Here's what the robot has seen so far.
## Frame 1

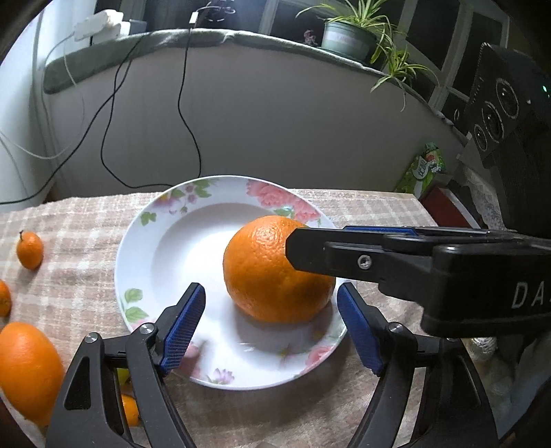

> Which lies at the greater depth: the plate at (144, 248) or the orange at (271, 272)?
the plate
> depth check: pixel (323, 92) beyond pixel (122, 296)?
yes
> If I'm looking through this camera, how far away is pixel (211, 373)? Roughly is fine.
about 4 in
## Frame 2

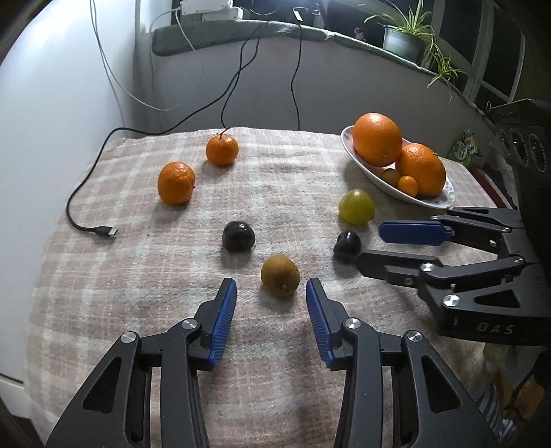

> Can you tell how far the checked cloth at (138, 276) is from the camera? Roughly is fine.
about 5 in
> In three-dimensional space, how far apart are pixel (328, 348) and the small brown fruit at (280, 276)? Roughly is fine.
about 3 in
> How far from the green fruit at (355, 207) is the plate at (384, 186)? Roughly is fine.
about 2 in
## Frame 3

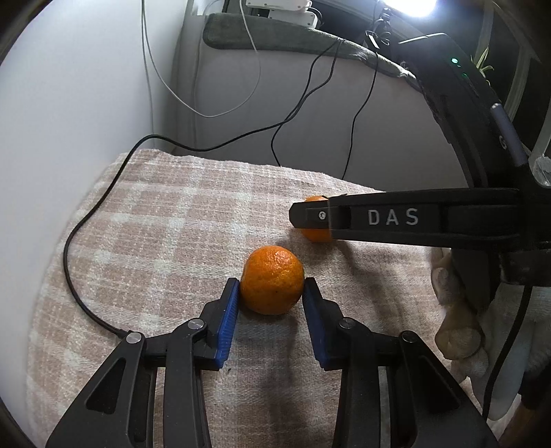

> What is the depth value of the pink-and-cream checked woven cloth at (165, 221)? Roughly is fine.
about 6 in
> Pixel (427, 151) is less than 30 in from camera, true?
yes
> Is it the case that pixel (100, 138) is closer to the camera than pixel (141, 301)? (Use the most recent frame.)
no
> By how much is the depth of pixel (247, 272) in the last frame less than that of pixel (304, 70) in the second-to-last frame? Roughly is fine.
13 in
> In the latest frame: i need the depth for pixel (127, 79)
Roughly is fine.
about 7 in
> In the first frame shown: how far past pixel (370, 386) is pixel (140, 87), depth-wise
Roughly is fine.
about 7 in
